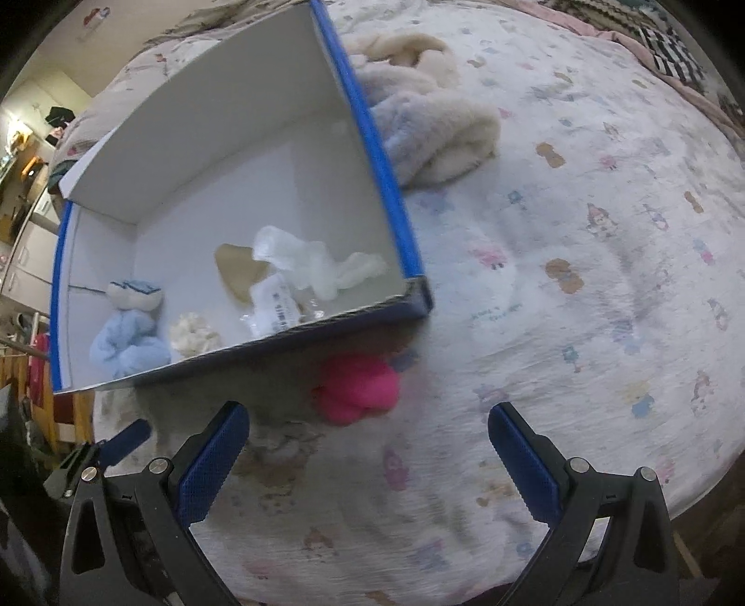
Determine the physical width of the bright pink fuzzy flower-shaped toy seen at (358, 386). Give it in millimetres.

53

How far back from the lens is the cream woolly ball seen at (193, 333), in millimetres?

193

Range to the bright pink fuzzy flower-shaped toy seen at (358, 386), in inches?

6.1

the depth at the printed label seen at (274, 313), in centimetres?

19.4

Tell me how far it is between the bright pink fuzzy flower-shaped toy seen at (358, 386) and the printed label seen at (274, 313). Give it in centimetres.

8.4

